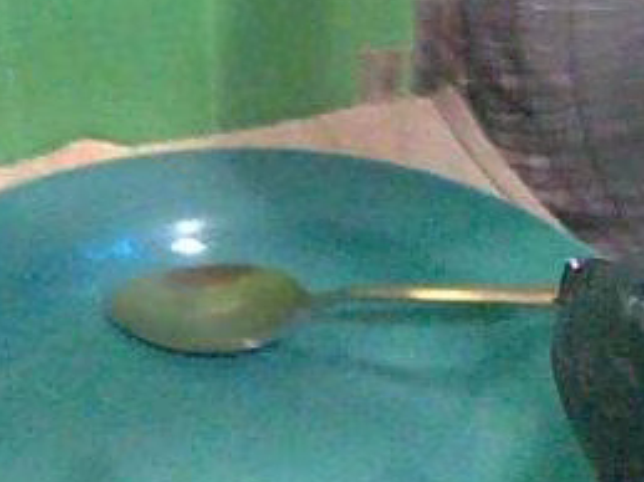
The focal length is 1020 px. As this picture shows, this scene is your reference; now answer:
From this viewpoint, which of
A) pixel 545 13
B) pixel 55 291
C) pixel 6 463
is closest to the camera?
pixel 6 463

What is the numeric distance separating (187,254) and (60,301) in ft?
0.142

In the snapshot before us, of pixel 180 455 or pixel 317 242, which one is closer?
pixel 180 455

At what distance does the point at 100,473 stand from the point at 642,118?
0.330m

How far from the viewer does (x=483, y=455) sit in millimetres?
239

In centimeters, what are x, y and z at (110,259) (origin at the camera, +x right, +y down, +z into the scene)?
(-6.4, 0.6, 30.1)

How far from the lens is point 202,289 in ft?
0.937

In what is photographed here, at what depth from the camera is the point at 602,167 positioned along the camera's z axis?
19.48 inches

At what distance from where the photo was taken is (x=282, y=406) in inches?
10.01

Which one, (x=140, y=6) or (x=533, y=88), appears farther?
(x=533, y=88)

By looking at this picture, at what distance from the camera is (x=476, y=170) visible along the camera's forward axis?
0.378 meters

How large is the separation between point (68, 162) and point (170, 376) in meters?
0.154

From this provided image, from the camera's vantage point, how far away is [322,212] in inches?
12.47

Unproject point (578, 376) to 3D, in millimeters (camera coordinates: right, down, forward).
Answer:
(24, 13, 102)

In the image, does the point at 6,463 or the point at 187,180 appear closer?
the point at 6,463

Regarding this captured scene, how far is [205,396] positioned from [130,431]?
22 millimetres

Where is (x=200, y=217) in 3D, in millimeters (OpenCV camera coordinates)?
(-39, -7, 317)

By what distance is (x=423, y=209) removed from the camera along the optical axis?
310 mm

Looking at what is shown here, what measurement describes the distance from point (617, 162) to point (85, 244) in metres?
0.284

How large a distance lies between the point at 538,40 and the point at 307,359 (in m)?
0.261

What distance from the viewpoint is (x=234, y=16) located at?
38.9cm

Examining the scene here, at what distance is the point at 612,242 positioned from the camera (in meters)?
0.515

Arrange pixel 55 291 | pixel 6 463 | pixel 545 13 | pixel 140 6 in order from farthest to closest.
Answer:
pixel 545 13, pixel 140 6, pixel 55 291, pixel 6 463
